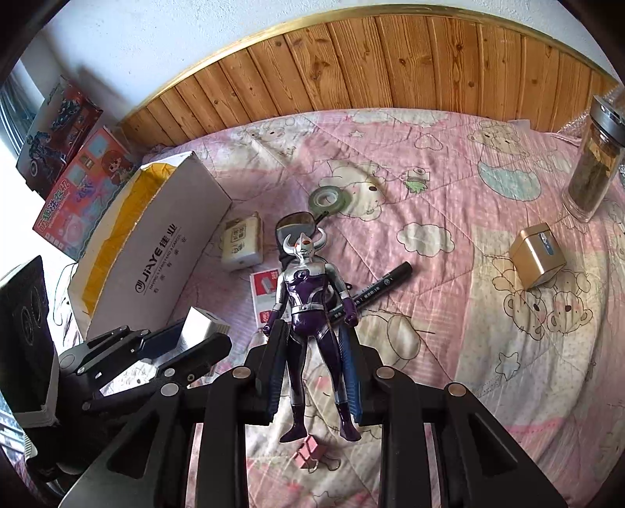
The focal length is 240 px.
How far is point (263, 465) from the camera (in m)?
0.178
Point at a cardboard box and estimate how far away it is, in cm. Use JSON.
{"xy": [155, 233], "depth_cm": 26.6}
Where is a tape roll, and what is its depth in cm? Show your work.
Position in the image: (328, 198)
Opposite edges: (308, 200), (347, 200)
Size in pixels = 347 - 308 = 39 px
Actual size ≈ 5.3 cm
Depth = focal length · actual size / size in pixels = 240 · 5.3 / 39 = 32.6 cm
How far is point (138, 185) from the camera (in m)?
0.394
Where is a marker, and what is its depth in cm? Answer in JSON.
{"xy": [400, 274], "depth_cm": 23.0}
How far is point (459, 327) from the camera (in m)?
0.193
